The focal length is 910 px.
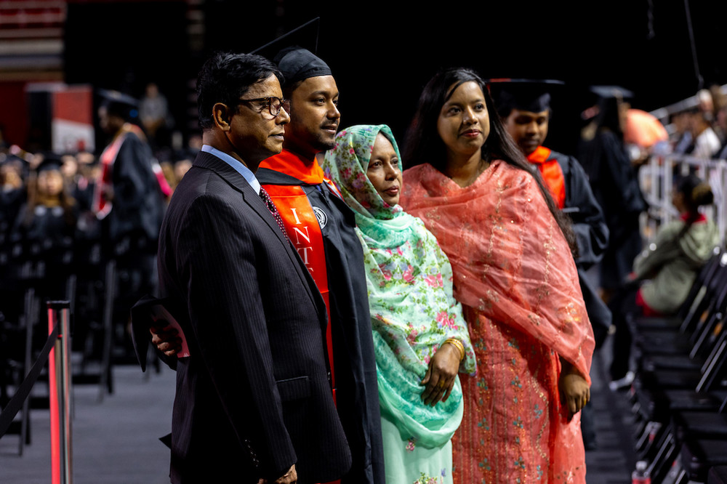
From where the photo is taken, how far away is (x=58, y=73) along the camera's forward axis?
59.4 ft

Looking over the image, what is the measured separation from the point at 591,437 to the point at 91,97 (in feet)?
40.0

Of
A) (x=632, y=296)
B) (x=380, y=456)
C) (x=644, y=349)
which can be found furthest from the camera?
(x=632, y=296)

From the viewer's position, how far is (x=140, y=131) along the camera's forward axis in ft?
22.1

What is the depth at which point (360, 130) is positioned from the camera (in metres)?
2.27

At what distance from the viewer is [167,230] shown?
1729 millimetres

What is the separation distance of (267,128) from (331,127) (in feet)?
1.18

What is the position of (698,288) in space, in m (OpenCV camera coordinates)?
(1.72, 0.24, 4.70)

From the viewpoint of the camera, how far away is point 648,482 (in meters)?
3.51

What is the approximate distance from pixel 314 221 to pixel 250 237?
14.6 inches

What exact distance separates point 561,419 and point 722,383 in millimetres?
1666

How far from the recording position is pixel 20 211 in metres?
6.98

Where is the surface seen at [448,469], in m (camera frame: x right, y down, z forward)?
(0.21, 0.57, 2.29)

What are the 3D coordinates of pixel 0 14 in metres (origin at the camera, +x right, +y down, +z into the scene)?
(-7.41, -4.64, 18.62)

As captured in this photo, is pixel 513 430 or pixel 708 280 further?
pixel 708 280

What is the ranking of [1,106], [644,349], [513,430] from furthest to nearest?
[1,106]
[644,349]
[513,430]

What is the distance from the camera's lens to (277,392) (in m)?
1.66

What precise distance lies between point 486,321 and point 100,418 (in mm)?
3346

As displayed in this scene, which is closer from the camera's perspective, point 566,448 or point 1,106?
point 566,448

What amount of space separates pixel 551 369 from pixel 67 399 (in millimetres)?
1361

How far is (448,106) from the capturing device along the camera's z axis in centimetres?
248

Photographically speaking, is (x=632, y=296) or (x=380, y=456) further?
(x=632, y=296)

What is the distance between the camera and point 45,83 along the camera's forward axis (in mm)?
18094
